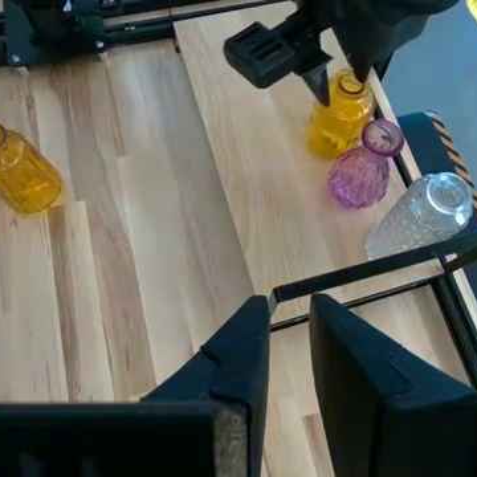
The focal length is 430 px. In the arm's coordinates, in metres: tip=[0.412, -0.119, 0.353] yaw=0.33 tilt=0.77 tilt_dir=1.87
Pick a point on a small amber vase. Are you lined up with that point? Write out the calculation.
Small amber vase: at (24, 178)
Where the gripper would land if it went straight down: (250, 394)
Gap right in the image ≈ -0.240 m
Gap up in the image ≈ 0.206 m
Image right, in the arm's axes = (cos(yaw), sin(yaw)) = (cos(0.33), sin(0.33)) = (0.946, 0.324)
Image up, in the arm's axes = (-sin(yaw), cos(yaw)) = (-0.324, 0.946)
Move = gap right × image right + gap up × image up = -0.240 × (0.946, 0.324) + 0.206 × (-0.324, 0.946) = (-0.294, 0.117) m
New position = tip + move = (0.412, -0.119) + (-0.294, 0.117) = (0.118, -0.002) m
Length of the move = √((-0.294)² + 0.117²) = 0.316 m
Lined up (within 0.02 m)? 0.316 ≥ 0.02, so no
